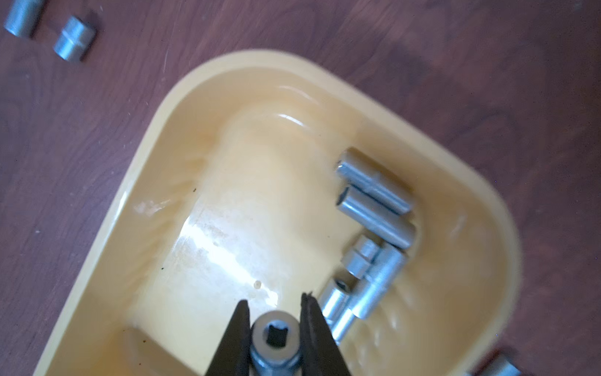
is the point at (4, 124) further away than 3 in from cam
yes

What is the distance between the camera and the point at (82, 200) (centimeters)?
about 16.3 cm

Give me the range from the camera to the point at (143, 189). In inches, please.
about 4.6 in

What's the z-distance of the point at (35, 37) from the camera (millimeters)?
about 141 mm

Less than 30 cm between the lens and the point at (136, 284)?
yes

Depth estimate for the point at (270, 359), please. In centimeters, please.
about 7.4 cm

